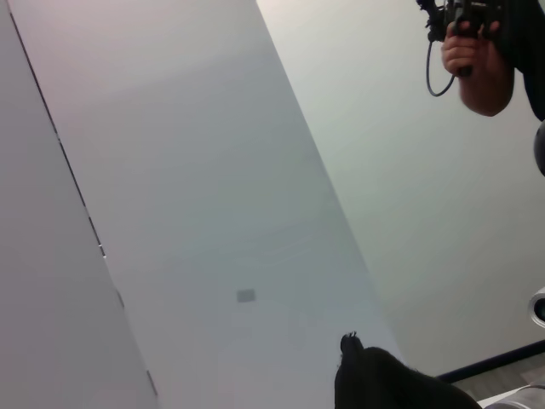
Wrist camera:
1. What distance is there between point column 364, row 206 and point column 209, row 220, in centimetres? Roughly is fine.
Point column 364, row 206 and point column 209, row 220 sit about 102 centimetres from each other.
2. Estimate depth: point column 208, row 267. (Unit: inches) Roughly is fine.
Looking through the camera, point column 208, row 267 is about 36 inches away.
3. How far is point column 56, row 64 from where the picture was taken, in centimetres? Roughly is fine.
Relative to the camera, point column 56, row 64 sits at a depth of 95 centimetres.
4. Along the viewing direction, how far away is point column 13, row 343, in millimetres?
In camera coordinates, point column 13, row 343 has a depth of 674 millimetres.
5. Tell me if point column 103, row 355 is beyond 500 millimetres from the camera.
yes
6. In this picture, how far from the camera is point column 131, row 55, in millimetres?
The distance between the lens and point column 131, row 55 is 944 millimetres.
